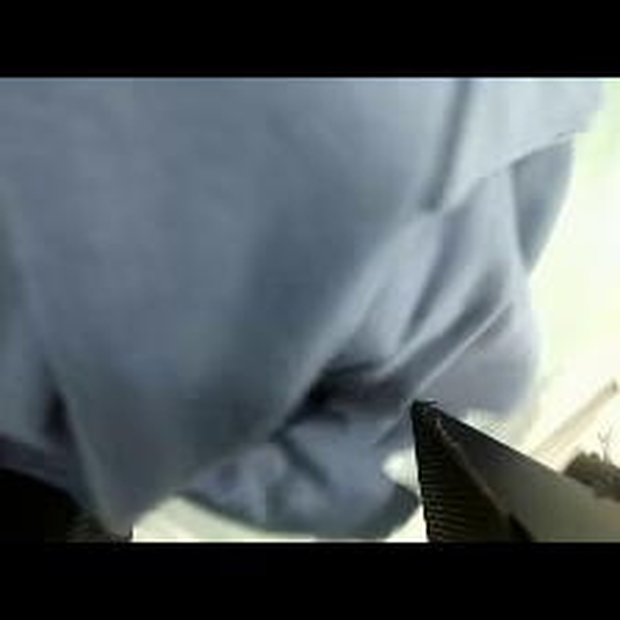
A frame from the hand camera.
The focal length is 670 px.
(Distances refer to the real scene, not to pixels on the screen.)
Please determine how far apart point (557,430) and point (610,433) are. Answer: The distance is about 169 mm.
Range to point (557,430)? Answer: About 537 mm from the camera.
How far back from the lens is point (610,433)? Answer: The depth is 668 mm.
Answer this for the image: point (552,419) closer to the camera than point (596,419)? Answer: Yes.
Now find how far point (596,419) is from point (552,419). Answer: Estimated: 138 mm.
